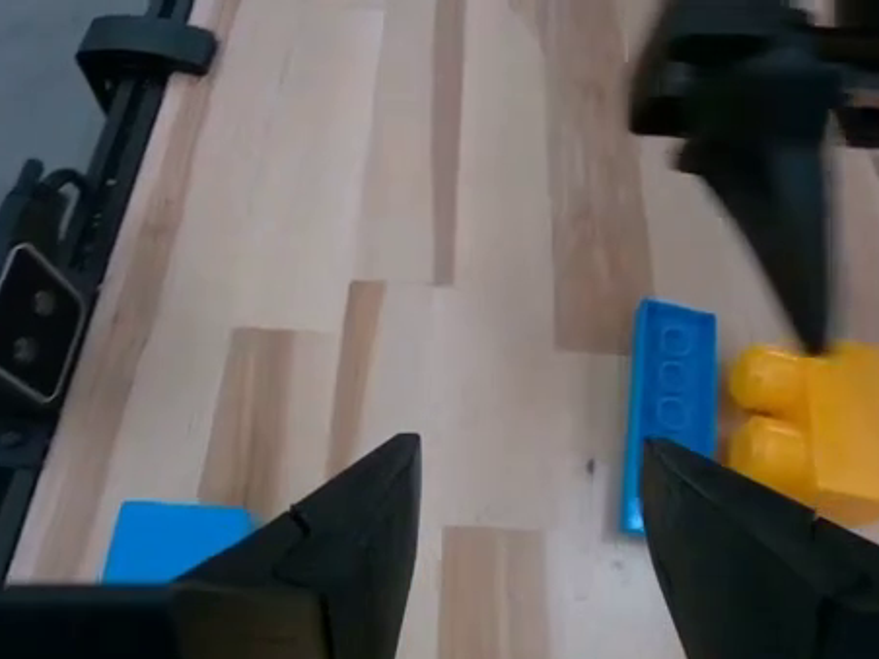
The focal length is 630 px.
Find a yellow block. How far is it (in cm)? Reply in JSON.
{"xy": [825, 444], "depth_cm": 22.5}
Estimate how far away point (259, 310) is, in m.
0.258
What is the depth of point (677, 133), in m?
0.207
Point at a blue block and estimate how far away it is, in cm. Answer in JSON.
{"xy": [673, 399], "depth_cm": 24.8}
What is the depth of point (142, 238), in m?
0.267
